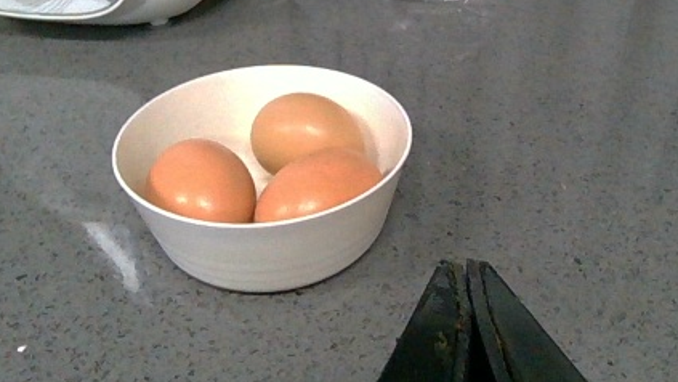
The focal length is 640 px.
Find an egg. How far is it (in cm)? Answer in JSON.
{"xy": [197, 180], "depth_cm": 24.3}
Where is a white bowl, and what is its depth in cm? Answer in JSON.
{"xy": [294, 252], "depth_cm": 22.7}
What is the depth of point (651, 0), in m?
0.544
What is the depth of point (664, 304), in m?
0.250
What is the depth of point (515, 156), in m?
0.337
